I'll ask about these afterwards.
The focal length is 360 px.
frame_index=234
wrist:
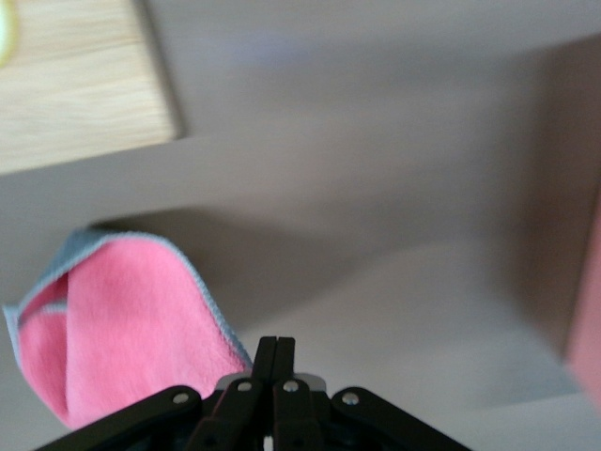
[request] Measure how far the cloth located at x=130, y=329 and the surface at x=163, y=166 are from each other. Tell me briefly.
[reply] About 114 mm.
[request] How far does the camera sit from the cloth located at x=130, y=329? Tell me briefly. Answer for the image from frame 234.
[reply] Approximately 249 mm.
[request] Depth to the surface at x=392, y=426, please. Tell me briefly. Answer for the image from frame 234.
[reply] Roughly 97 mm from the viewpoint.
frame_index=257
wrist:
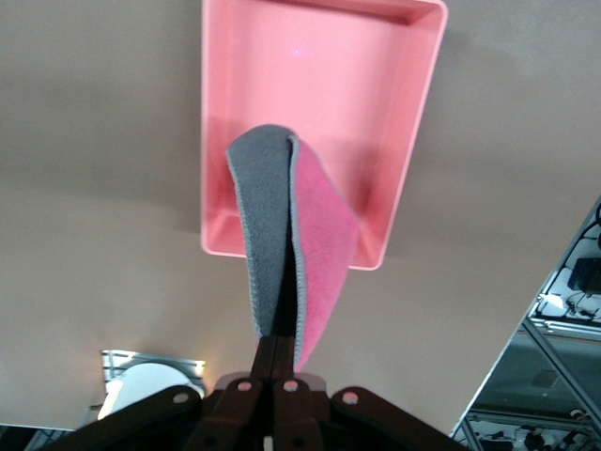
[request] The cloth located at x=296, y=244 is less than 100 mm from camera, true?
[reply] no
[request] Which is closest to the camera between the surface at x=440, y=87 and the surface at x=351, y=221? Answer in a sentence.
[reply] The surface at x=351, y=221 is in front.
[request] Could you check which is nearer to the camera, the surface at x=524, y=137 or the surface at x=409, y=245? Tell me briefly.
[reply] The surface at x=524, y=137, it seems.
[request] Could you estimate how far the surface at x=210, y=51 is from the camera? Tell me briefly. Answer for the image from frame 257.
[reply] Roughly 387 mm from the viewpoint.
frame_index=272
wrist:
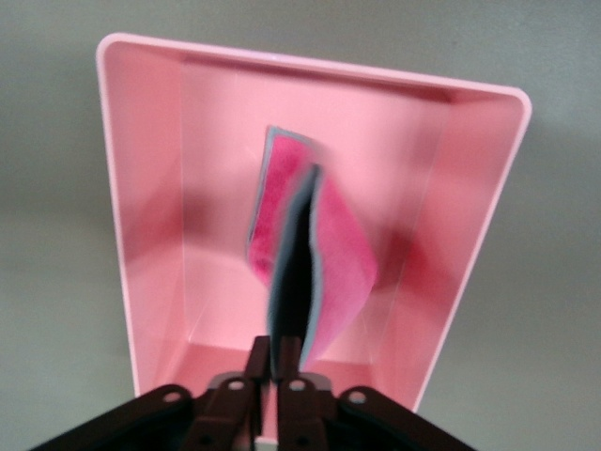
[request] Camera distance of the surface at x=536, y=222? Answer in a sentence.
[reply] That's 338 mm.
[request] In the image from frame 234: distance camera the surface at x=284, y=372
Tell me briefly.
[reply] 129 mm.
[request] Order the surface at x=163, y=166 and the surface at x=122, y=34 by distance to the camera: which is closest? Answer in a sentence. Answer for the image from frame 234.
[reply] The surface at x=122, y=34 is nearer.
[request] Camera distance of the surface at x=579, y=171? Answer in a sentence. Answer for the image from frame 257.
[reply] I'd say 543 mm.
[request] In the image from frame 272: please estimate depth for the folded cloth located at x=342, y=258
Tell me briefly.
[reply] 223 mm, roughly.
